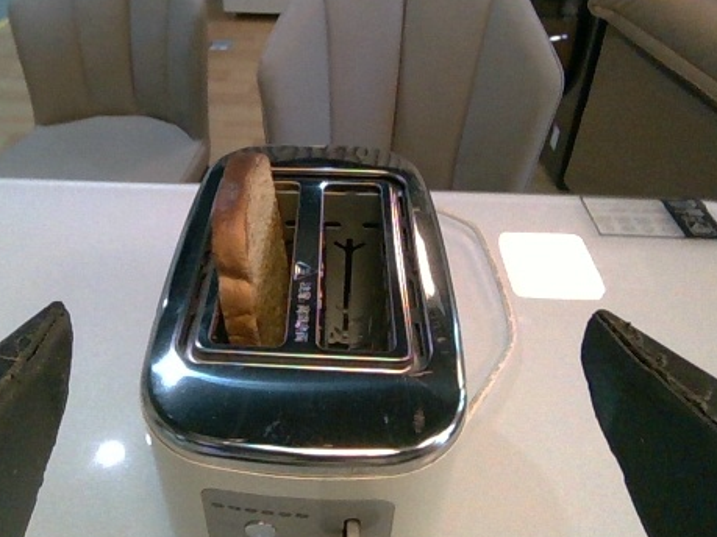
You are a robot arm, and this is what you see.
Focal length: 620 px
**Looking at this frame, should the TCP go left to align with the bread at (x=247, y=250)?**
yes

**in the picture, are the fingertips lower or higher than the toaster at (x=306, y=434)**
higher

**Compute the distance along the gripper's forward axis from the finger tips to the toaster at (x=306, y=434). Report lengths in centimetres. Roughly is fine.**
approximately 10 cm

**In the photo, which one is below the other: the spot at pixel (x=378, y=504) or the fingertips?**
the spot at pixel (x=378, y=504)

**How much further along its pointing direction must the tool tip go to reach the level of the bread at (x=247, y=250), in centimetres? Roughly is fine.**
approximately 19 cm

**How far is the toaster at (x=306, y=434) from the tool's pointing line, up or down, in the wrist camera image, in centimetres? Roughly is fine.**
15 cm down

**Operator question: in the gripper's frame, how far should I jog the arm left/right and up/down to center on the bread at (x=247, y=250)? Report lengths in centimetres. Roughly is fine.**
2 cm left / 12 cm down

